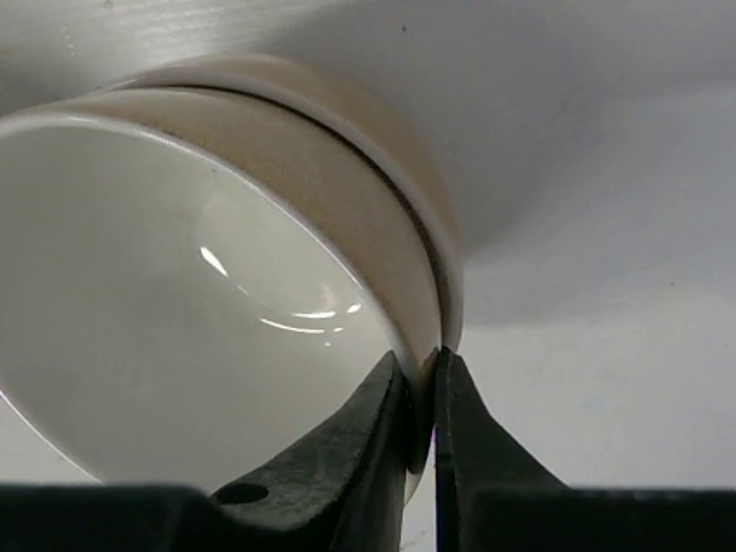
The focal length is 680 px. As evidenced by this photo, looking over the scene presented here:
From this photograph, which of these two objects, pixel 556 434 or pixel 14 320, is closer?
pixel 14 320

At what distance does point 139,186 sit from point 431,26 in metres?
0.087

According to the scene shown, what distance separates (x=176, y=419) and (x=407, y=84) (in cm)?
11.5

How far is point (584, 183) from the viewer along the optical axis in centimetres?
20.2

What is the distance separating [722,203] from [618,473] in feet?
0.437

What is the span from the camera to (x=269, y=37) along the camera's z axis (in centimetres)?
20.2

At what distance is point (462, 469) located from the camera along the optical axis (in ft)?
0.267

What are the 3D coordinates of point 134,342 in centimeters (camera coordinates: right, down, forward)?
(-6.3, 1.8, 19.3)

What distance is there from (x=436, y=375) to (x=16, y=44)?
0.182 m

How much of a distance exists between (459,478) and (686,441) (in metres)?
0.216

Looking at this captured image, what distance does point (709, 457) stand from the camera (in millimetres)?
258

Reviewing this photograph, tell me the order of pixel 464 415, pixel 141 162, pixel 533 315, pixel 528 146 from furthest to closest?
1. pixel 533 315
2. pixel 528 146
3. pixel 141 162
4. pixel 464 415

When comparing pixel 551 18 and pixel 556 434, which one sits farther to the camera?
pixel 556 434

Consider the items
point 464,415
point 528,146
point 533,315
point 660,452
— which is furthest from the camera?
point 660,452

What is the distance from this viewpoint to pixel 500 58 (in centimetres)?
18.7

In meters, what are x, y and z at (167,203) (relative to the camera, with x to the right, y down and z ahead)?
(-0.051, -0.019, 0.184)

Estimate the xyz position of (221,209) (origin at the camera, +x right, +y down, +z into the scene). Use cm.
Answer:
(-3.9, -1.8, 19.0)

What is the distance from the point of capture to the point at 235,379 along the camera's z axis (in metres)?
0.202

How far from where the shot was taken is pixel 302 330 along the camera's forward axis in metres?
0.206

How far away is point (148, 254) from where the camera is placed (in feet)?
0.622

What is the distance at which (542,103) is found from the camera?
0.191 meters

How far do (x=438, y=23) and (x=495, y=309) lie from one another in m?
0.101

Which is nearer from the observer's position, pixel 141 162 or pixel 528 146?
pixel 141 162
